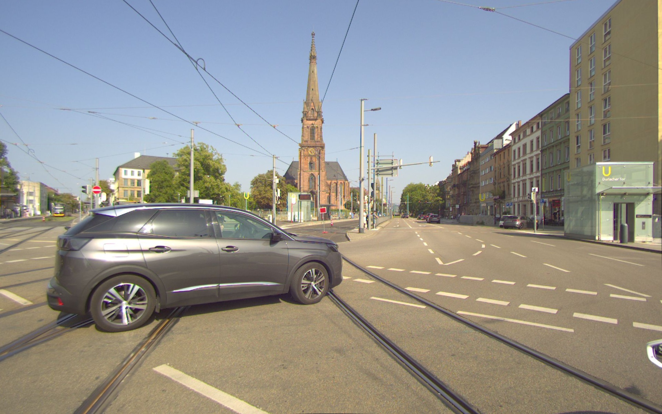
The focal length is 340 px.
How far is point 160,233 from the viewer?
4.46m

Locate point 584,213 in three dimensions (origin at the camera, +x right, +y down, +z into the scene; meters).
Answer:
(14.79, 0.21, 20.02)

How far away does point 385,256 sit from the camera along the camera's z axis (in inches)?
375

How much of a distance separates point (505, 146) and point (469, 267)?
71.8m

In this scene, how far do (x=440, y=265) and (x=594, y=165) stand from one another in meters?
16.9

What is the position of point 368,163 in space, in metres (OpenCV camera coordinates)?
(3.20, -4.02, 30.69)

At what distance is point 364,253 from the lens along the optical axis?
34.2 ft

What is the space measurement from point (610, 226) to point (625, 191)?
6.68 feet

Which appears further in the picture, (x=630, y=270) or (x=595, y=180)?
(x=595, y=180)

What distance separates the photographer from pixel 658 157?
2964cm

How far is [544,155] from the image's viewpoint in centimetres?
5193

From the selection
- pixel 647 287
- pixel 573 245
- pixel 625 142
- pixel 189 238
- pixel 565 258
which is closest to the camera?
pixel 189 238

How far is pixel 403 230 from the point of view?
827 inches

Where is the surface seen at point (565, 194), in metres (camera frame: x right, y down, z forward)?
(14.83, -0.91, 21.69)

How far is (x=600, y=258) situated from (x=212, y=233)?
990 cm

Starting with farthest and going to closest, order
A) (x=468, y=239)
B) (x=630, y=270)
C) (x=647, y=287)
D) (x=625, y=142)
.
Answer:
(x=625, y=142)
(x=468, y=239)
(x=630, y=270)
(x=647, y=287)

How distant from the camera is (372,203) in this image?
33862 millimetres

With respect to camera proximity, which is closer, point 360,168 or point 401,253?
point 401,253

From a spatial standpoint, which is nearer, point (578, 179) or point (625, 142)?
point (578, 179)

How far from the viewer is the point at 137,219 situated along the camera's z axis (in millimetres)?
4336

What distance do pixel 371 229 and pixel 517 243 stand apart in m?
10.5

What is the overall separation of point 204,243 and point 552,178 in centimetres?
5603

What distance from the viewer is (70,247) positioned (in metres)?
3.93
